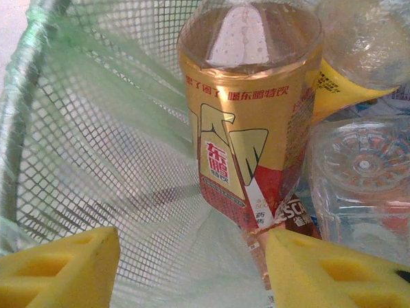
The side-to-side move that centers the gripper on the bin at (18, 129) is 6.7 centimeters to the left.
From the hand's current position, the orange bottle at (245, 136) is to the right.
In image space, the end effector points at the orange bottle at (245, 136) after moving up.
